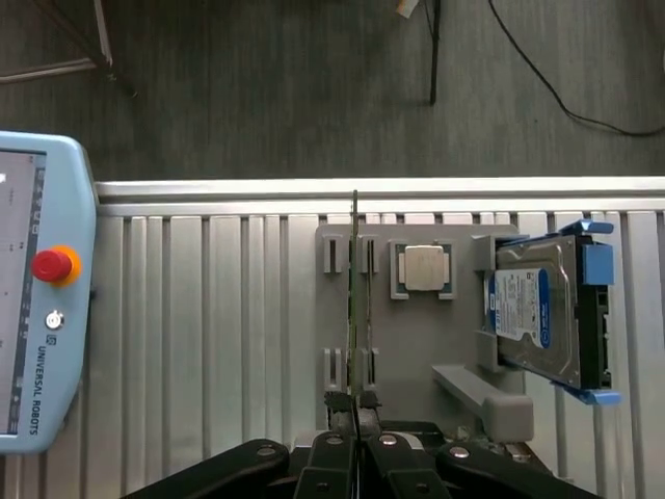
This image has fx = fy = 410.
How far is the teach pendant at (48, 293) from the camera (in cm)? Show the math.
True size ≈ 28.8 cm
Edge pixels: (48, 135), (48, 446)
Size in the image = 446 − 135 = 311 px
Depth = focal length × true size ÷ size in the image = 410 × 28.8 ÷ 311 = 38.0 cm
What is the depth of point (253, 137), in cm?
126.5
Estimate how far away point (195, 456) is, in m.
0.400
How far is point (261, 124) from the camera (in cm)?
127.0
